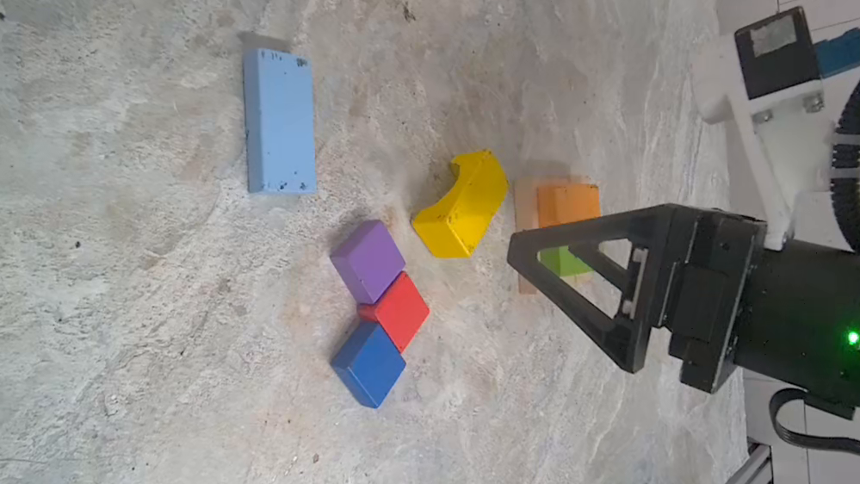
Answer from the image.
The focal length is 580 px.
Does the light-blue block at (275, 72) fit in 41 mm of space side to side? Reply YES or NO.
Answer: YES.
Who is nearer to the camera, the light-blue block at (275, 72) or the yellow wood block at (453, 223)?
Answer: The light-blue block.
Measure the width of the purple cube at (367, 259) from the image.
Answer: 32 mm.
